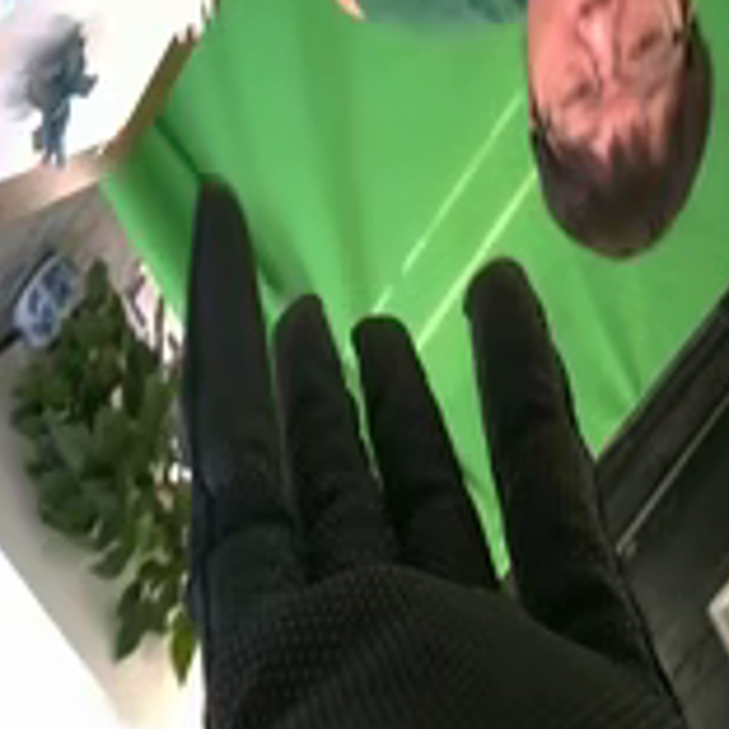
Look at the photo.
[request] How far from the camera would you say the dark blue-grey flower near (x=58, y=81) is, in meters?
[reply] 0.305m.
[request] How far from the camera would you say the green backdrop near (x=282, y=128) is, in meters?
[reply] 1.349m.
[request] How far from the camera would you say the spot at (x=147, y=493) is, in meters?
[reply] 2.779m.
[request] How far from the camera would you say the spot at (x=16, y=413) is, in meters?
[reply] 2.640m.
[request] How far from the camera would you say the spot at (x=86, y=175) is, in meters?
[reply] 0.426m.
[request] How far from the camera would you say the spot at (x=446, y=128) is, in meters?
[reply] 1.319m.
